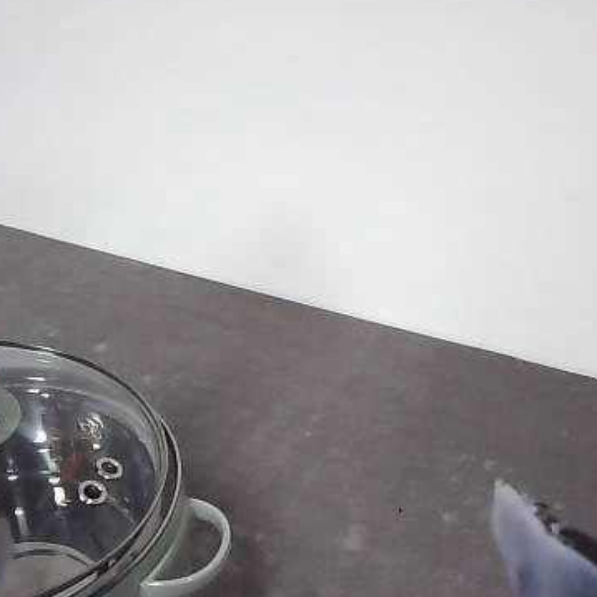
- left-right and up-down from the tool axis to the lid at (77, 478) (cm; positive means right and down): -12.8, 19.1
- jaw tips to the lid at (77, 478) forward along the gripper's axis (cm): 35.4
